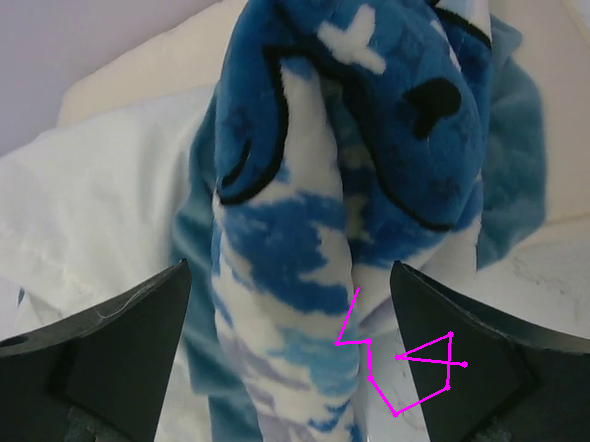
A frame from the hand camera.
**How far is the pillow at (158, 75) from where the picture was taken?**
Approximately 34.5 centimetres.

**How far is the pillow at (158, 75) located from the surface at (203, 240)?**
Around 21.0 centimetres.

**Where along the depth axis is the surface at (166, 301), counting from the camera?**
It's 12.3 centimetres away.

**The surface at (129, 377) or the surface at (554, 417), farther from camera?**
It would be the surface at (129, 377).

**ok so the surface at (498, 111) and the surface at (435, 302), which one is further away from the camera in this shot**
It would be the surface at (498, 111).

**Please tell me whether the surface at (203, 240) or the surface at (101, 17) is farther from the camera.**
My answer is the surface at (101, 17).

